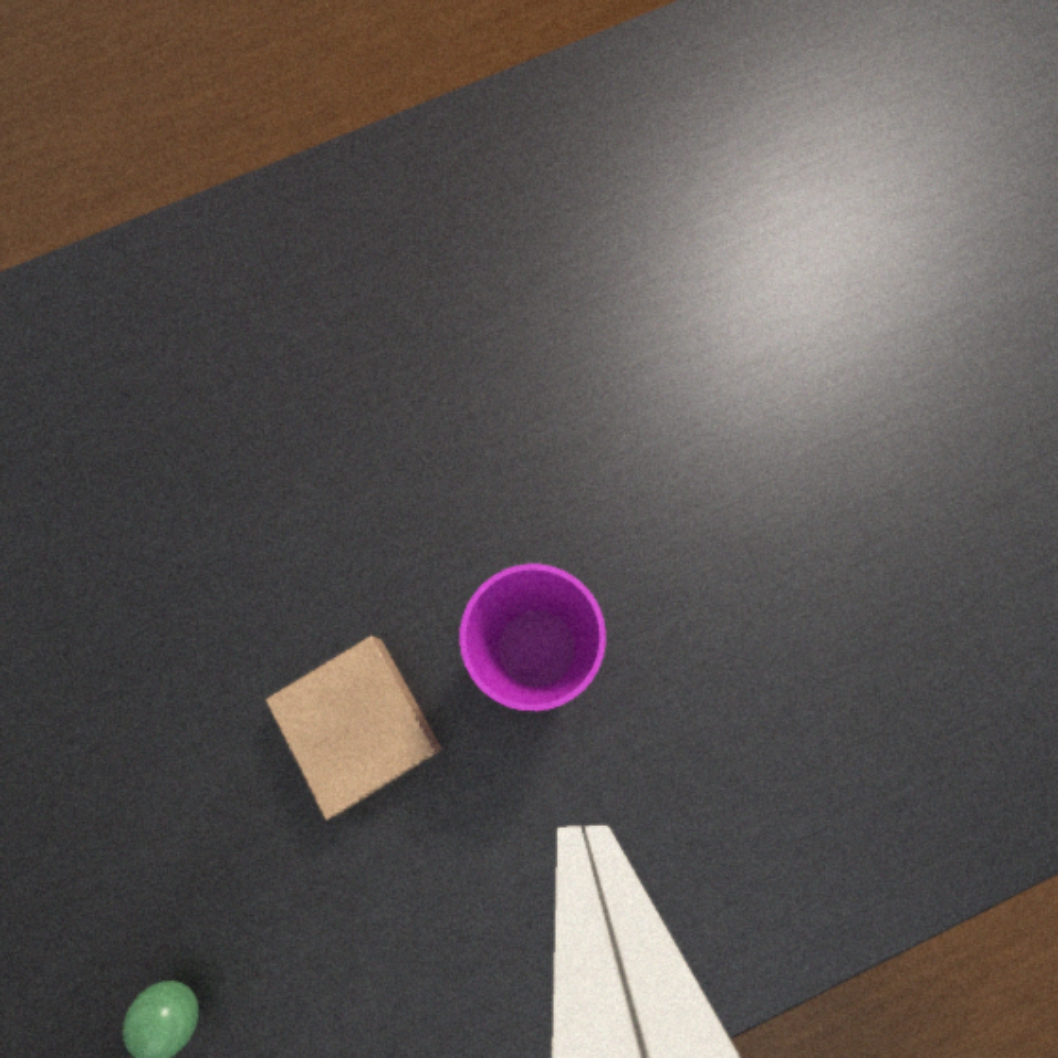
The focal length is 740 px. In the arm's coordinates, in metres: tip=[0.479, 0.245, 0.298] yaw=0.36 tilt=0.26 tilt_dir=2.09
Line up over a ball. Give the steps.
Ball: at (161, 1021)
Where the gripper would land: (566, 753)
Error right in the picture ≈ -0.212 m
Error up in the picture ≈ -0.120 m
Picture right, in the arm's axes = (cos(yaw), sin(yaw)) = (cos(0.36), sin(0.36)) = (0.936, 0.352)
Picture up, in the arm's axes = (-sin(yaw), cos(yaw)) = (-0.352, 0.936)
Move = error right × picture right + error up × picture up = -0.212 × (0.936, 0.352) + (-0.120) × (-0.352, 0.936) = (-0.156, -0.187) m
New position = tip + move = (0.479, 0.245) + (-0.156, -0.187) = (0.323, 0.058) m
Distance to move = √((-0.156)² + (-0.187)²) = 0.244 m
Already lined up (within 0.02 m)? 0.244 ≥ 0.02, so no
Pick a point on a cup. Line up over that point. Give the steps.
Cup: at (533, 637)
Where the gripper would land: (566, 753)
Error right in the picture ≈ -0.015 m
Error up in the picture ≈ 0.068 m
Picture right, in the arm's axes = (cos(yaw), sin(yaw)) = (cos(0.36), sin(0.36)) = (0.936, 0.352)
Picture up, in the arm's axes = (-sin(yaw), cos(yaw)) = (-0.352, 0.936)
Move = error right × picture right + error up × picture up = -0.015 × (0.936, 0.352) + 0.068 × (-0.352, 0.936) = (-0.038, 0.058) m
New position = tip + move = (0.479, 0.245) + (-0.038, 0.058) = (0.441, 0.303) m
Distance to move = √((-0.038)² + 0.058²) = 0.069 m
Already lined up (within 0.02 m)? 0.069 ≥ 0.02, so no
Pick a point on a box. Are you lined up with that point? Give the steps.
Box: at (352, 726)
Where the gripper would land: (566, 753)
Error right in the picture ≈ -0.118 m
Error up in the picture ≈ 0.021 m
Picture right, in the arm's axes = (cos(yaw), sin(yaw)) = (cos(0.36), sin(0.36)) = (0.936, 0.352)
Picture up, in the arm's axes = (-sin(yaw), cos(yaw)) = (-0.352, 0.936)
Move = error right × picture right + error up × picture up = -0.118 × (0.936, 0.352) + 0.021 × (-0.352, 0.936) = (-0.118, -0.022) m
New position = tip + move = (0.479, 0.245) + (-0.118, -0.022) = (0.361, 0.223) m
Distance to move = √((-0.118)² + (-0.022)²) = 0.120 m
Lined up (within 0.02 m)? 0.120 ≥ 0.02, so no
